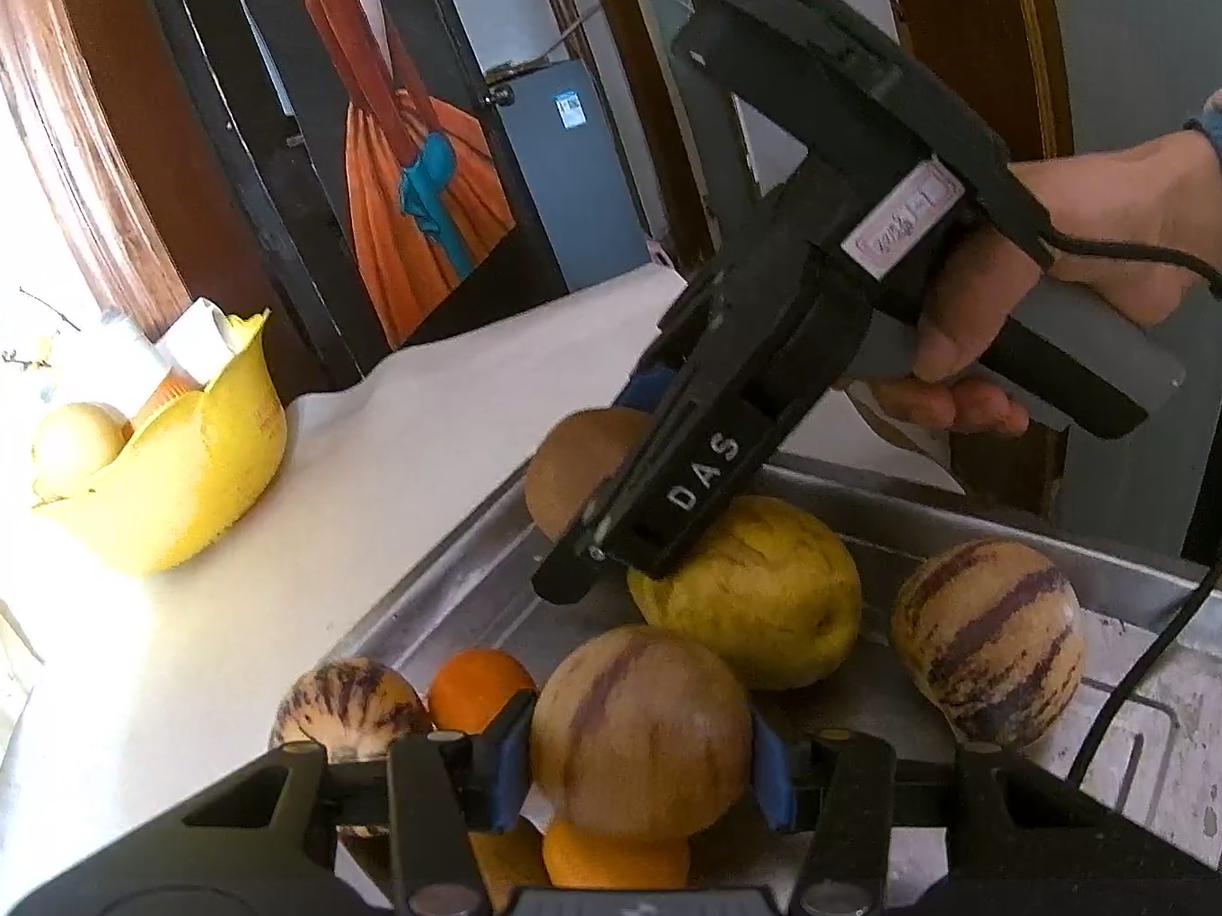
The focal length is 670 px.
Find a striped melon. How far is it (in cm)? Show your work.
Location: (638, 730)
Edge pixels: (531, 726), (751, 741)
Apparent span = √((751 − 531)² + (741 − 726)²) = 221 px
Physical span ≈ 4.2 cm
Depth = focal length × physical span ÷ apparent span = 670 × 4.2 ÷ 221 = 12.7 cm
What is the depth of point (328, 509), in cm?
34.7
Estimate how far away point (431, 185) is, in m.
0.89
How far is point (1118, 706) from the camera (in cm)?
13.8
